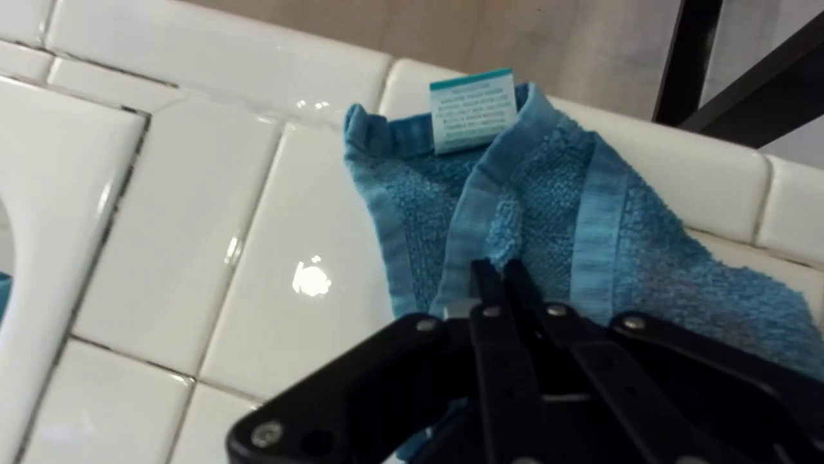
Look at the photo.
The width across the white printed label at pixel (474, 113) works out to 32 millimetres.
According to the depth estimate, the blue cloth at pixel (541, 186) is 173 millimetres from the camera.
